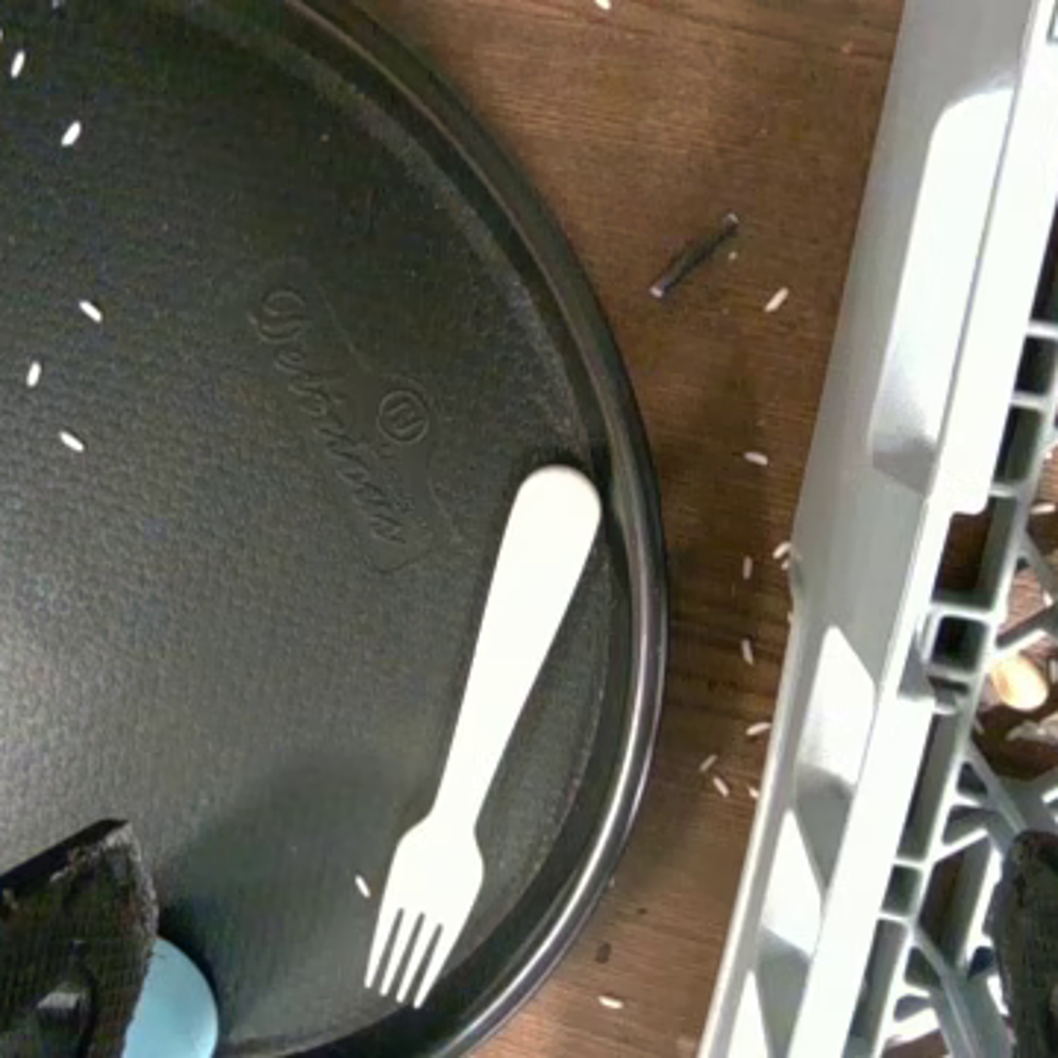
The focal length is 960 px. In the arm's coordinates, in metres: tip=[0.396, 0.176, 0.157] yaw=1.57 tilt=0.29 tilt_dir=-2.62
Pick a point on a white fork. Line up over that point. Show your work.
White fork: at (433, 886)
Where the gripper would land: (651, 563)
Gap right in the image ≈ -0.060 m
Gap up in the image ≈ -0.099 m
Image right, in the arm's axes = (cos(yaw), sin(yaw)) = (cos(1.57), sin(1.57)) = (0.001, 1.000)
Image up, in the arm's axes = (-sin(yaw), cos(yaw)) = (-1.000, 0.001)
Move = gap right × image right + gap up × image up = -0.060 × (0.001, 1.000) + (-0.099) × (-1.000, 0.001) = (0.099, -0.060) m
New position = tip + move = (0.396, 0.176) + (0.099, -0.060) = (0.495, 0.116) m
Length of the move = √(0.099² + (-0.060)²) = 0.116 m
Already lined up (within 0.02 m)? 0.116 ≥ 0.02, so no
